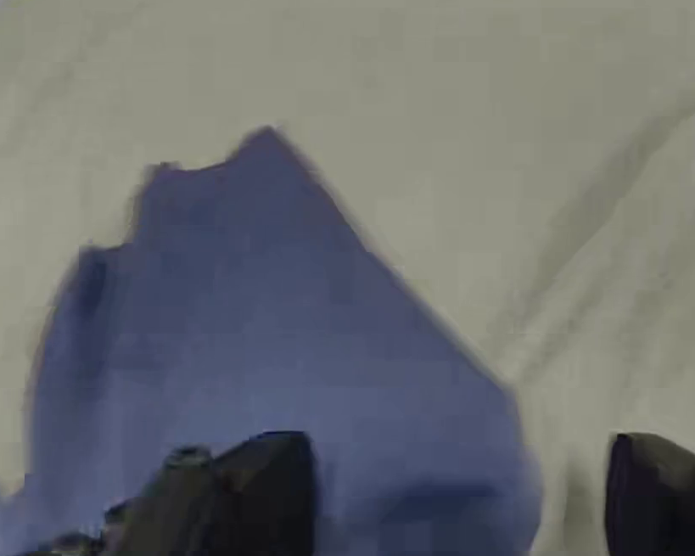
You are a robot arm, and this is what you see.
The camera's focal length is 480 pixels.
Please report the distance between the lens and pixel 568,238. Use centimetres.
16.2

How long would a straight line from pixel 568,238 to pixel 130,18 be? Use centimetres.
46.8

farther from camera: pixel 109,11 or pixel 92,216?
pixel 109,11

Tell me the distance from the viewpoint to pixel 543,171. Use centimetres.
18.0

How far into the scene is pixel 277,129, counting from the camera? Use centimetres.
24.3

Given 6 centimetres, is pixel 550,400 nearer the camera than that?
nope

